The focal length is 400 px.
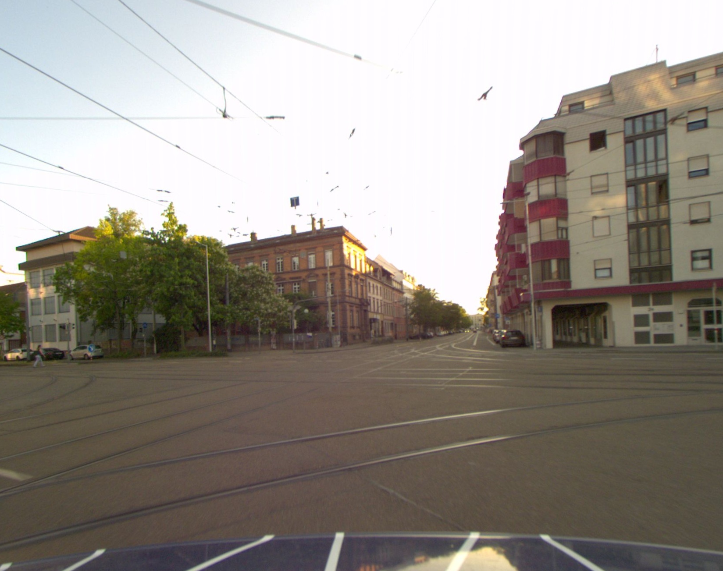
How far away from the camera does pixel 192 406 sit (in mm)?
9338

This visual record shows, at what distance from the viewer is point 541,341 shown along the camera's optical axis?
29274mm

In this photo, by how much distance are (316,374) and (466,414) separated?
9.47 meters

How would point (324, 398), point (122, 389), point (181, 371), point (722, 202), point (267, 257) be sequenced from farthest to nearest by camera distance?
1. point (267, 257)
2. point (722, 202)
3. point (181, 371)
4. point (122, 389)
5. point (324, 398)

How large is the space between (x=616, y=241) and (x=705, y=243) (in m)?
4.39

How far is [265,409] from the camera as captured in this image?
8.75 metres

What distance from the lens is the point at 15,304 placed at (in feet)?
162

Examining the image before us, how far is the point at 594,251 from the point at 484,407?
23.2m

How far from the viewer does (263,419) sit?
7.69 metres

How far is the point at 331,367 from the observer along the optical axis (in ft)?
63.0

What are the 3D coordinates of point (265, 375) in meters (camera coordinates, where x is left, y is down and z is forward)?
(4.07, 3.80, 16.19)

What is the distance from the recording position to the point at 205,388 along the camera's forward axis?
41.8ft

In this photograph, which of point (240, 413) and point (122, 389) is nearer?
point (240, 413)

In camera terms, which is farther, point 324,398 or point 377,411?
point 324,398

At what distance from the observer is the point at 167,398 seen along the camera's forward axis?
10859 millimetres

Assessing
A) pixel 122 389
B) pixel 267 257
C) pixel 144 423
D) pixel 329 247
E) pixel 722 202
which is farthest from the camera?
pixel 267 257

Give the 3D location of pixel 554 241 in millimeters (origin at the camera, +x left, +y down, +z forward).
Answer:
(-12556, -2696, 27504)

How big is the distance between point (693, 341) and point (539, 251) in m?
10.2

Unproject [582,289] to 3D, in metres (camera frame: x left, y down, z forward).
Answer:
(-13.93, 0.37, 26.43)

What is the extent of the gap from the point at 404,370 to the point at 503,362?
195 inches

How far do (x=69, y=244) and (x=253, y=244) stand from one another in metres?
25.5

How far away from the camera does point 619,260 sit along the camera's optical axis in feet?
87.4

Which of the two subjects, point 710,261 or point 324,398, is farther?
point 710,261
